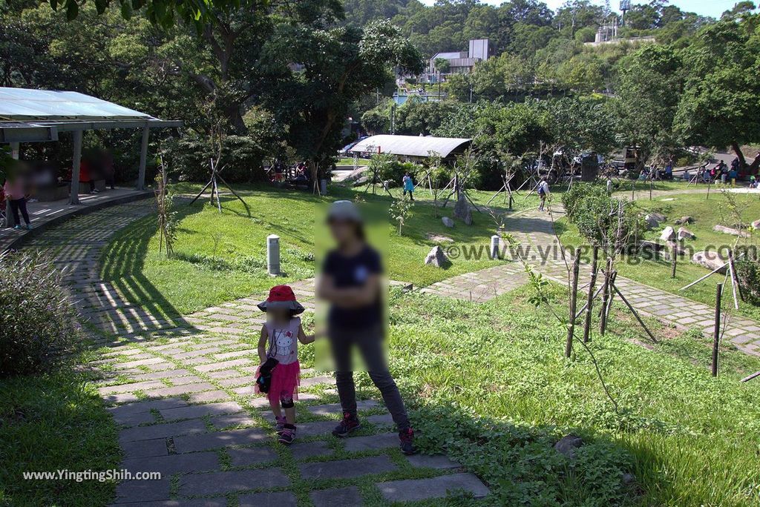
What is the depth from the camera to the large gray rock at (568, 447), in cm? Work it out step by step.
Opposite edges: (575, 435), (561, 454)
Physical size parallel to the image plane ≈ 14.0 cm
Apparent size = sqrt((575 - 561)^2 + (454 - 435)^2) = 24 px
Focal length ≈ 600 px
Distance from the camera = focal length * physical size / apparent size = 600 * 14.0 / 24 = 350.0 cm
